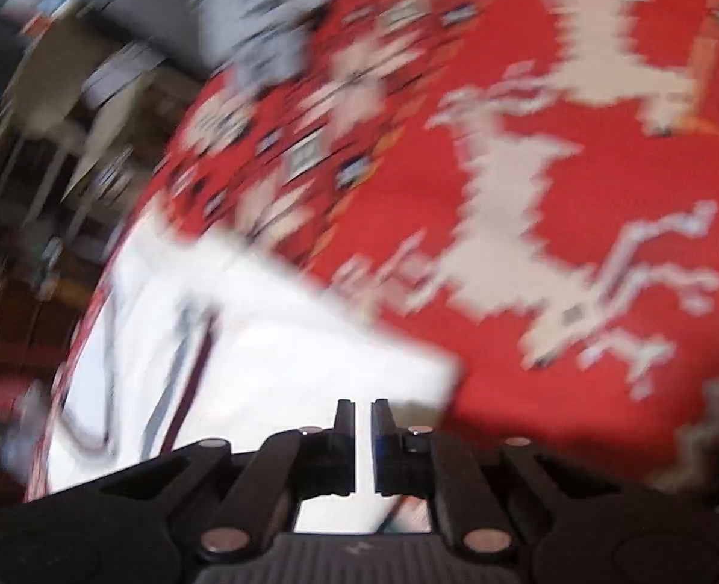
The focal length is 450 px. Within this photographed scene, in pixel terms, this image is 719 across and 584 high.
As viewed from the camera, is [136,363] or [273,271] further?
[136,363]

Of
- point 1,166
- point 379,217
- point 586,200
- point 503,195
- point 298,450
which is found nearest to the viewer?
point 298,450

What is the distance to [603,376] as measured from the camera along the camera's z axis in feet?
0.461

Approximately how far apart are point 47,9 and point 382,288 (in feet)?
5.532

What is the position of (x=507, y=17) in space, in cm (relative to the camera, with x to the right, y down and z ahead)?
(8.7, -16.1, 21.6)

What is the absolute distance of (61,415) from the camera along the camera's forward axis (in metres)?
0.433

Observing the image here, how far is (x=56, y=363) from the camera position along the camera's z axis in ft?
5.411

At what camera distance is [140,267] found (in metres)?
0.373

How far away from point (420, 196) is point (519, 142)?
0.056 metres

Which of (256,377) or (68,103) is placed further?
(68,103)

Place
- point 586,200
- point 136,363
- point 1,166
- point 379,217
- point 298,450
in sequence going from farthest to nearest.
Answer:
point 1,166 > point 136,363 > point 379,217 > point 586,200 > point 298,450

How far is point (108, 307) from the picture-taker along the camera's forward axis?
1.341 ft

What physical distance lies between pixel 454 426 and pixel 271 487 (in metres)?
0.115

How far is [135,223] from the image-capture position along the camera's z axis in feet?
1.377

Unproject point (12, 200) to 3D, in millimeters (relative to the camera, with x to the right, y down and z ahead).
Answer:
(-1487, -405, 1464)

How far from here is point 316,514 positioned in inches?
7.25

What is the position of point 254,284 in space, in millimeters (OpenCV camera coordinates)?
(-61, -4, 254)

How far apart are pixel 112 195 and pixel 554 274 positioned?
183.1 cm

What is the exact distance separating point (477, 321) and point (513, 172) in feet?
0.229

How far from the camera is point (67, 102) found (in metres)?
0.854

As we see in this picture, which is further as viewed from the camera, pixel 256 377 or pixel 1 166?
pixel 1 166

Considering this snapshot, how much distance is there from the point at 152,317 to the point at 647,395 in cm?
33.2

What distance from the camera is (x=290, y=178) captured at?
0.940ft
